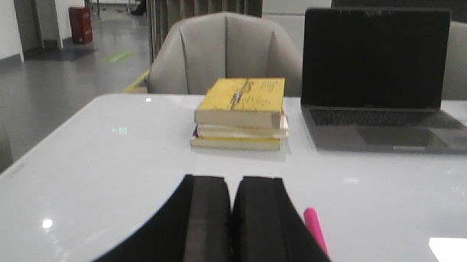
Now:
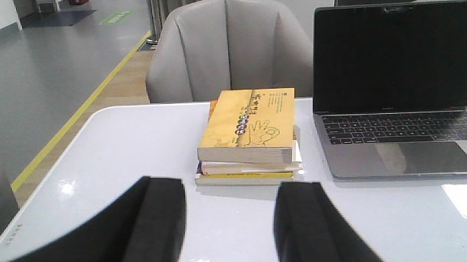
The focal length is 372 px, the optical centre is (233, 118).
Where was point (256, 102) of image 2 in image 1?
[250, 86]
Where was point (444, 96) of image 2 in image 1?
[420, 96]
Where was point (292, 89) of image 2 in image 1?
[282, 79]
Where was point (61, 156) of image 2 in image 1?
[65, 123]
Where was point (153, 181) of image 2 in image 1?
on the gripper
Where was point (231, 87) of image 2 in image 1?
hidden
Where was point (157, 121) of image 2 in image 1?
[156, 106]
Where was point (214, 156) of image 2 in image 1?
[210, 118]
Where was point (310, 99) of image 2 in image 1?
[298, 98]
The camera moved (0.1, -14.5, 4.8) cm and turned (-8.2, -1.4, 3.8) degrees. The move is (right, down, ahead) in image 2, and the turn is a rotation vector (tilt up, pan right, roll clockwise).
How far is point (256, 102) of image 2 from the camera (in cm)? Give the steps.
In image 1: (250, 86)
Lens distortion: small
Corrected for the turn = (250, 86) rotated by (8.2, 1.4, -3.8) degrees = (256, 30)
Parallax in y = 30 - 102 = -72 px
Pixels from centre = 30 - 118 = -88 px
Depth = (focal length * move down - pixels from centre * move ahead) / parallax = (372 * (-14.5) - (-88) * 4.8) / (-72) = (-5394 - (-422.4)) / (-72) = -4971.6 / (-72) = 69.1 cm
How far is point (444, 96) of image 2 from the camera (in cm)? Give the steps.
In image 1: (420, 96)
Lens distortion: small
Corrected for the turn = (420, 96) rotated by (8.2, 1.4, -3.8) degrees = (432, 28)
Parallax in y = 28 - 96 = -68 px
Pixels from centre = 28 - 118 = -90 px
Depth = (focal length * move down - pixels from centre * move ahead) / parallax = (372 * (-14.5) - (-90) * 4.8) / (-68) = (-5394 - (-432)) / (-68) = -4962 / (-68) = 73.0 cm
